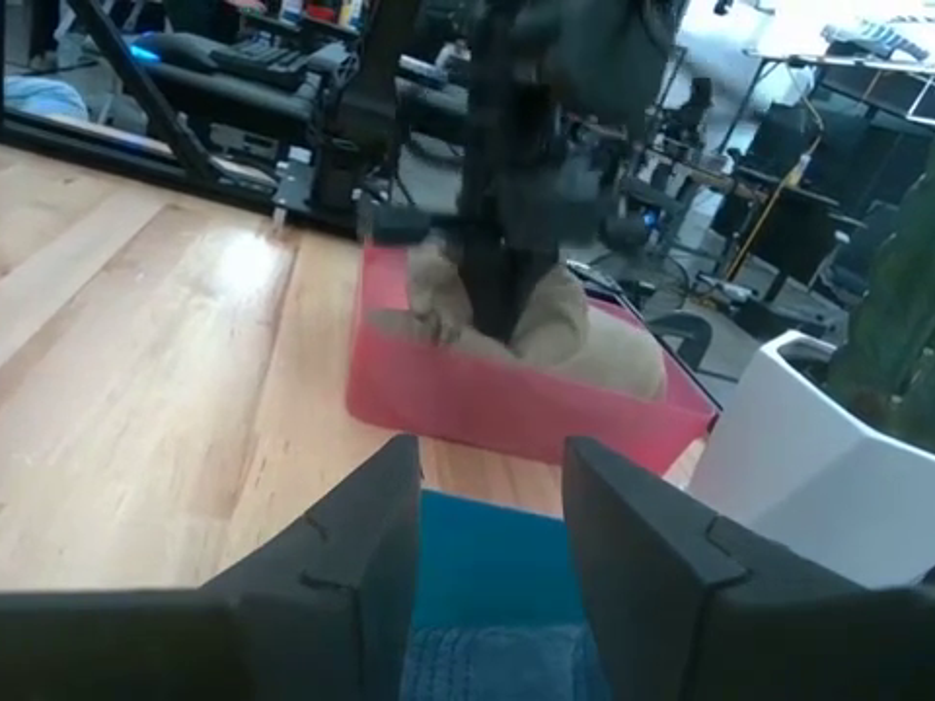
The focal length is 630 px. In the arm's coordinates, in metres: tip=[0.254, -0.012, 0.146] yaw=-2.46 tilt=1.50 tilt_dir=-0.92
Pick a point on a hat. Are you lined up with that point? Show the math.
Hat: at (598, 347)
Where the gripper would land if it went straight down: below the picture
Gap right in the picture ~ 0.137 m
Gap up in the picture ~ 0.316 m
Picture right, in the arm's axes = (cos(yaw), sin(yaw)) = (cos(-2.46), sin(-2.46)) = (-0.777, -0.630)
Picture up, in the arm's axes = (-sin(yaw), cos(yaw)) = (0.630, -0.777)
Move = gap right * picture right + gap up * picture up = 0.137 * (-0.777, -0.630) + 0.316 * (0.630, -0.777) = (0.093, -0.332) m
Target = tip + move = (0.254, -0.012) + (0.093, -0.332) = (0.347, -0.344) m
Length of the move = sqrt(0.093**2 + (-0.332)**2) = 0.345 m
Lined up (within 0.02 m)? 0.345 >= 0.02, so no
